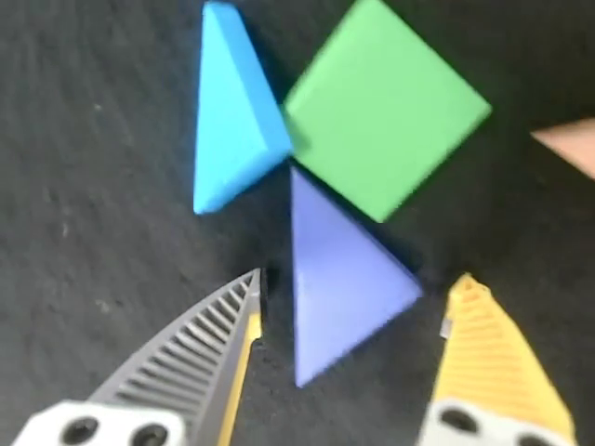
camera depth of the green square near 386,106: 0.093 metres
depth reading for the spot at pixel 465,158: 0.107 metres
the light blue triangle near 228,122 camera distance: 0.091 metres
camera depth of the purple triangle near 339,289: 0.112 metres
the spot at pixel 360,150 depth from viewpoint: 0.097 metres
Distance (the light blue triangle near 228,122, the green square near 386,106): 0.035 metres
